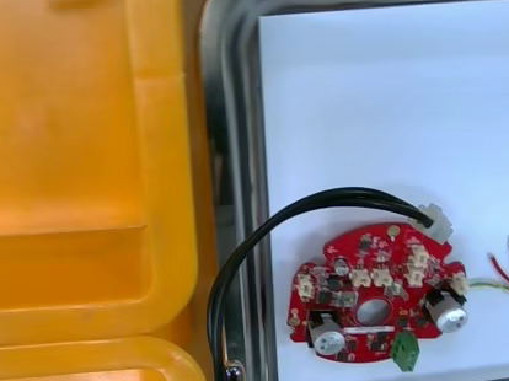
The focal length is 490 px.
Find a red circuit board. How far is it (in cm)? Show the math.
Pixel: (400, 267)
Endpoints: (291, 293), (464, 293)
Span in the image = 464 - 291 = 173 px
Real span ≈ 8.8 cm
Distance from the camera = focal length * real span / span in the image = 490 * 8.8 / 173 = 24.9 cm
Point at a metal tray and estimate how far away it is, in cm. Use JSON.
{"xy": [230, 57], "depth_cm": 19.6}
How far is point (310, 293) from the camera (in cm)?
23.9
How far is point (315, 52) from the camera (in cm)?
21.4
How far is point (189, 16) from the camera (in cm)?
20.4
